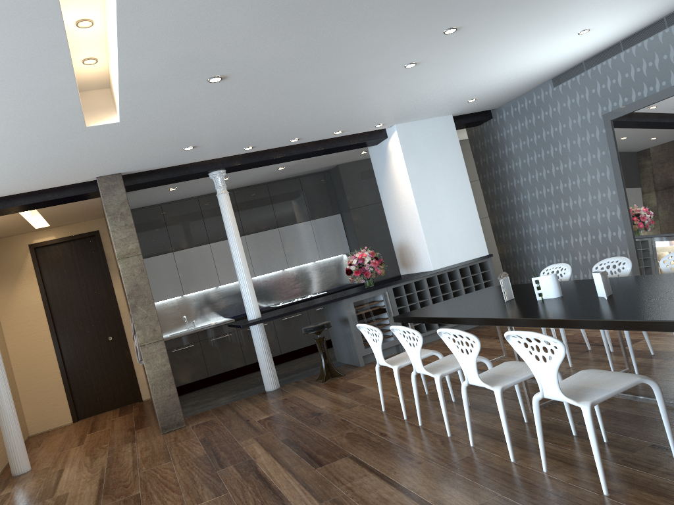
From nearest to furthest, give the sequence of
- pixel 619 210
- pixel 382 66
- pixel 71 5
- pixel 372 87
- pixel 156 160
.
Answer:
pixel 71 5, pixel 382 66, pixel 372 87, pixel 156 160, pixel 619 210

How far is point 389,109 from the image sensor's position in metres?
6.98

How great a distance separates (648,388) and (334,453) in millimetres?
2295

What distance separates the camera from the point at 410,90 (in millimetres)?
6348

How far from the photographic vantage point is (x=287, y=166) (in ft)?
29.5

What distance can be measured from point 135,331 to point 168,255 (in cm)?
295

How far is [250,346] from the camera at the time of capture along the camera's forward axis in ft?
30.4

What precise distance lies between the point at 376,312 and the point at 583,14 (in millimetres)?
4148

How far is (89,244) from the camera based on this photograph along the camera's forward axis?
929 cm

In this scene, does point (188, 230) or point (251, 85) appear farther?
point (188, 230)

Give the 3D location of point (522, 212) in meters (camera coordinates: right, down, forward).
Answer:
(2.78, -0.61, 8.74)

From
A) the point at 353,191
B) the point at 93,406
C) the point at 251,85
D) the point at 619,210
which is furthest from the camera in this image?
the point at 353,191

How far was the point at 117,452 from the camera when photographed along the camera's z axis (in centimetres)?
628

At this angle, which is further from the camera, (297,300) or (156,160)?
(297,300)

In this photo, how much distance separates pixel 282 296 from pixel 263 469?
593 cm

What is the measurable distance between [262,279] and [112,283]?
246 centimetres

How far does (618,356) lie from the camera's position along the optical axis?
5023 mm

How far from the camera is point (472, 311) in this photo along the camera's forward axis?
187 inches

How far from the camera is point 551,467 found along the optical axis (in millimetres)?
3254

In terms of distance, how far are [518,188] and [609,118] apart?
1.99 metres

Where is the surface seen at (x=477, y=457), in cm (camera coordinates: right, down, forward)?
(88, 128, 364)

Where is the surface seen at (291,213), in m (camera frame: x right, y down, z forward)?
(-0.78, -0.68, 10.14)

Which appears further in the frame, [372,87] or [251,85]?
[372,87]
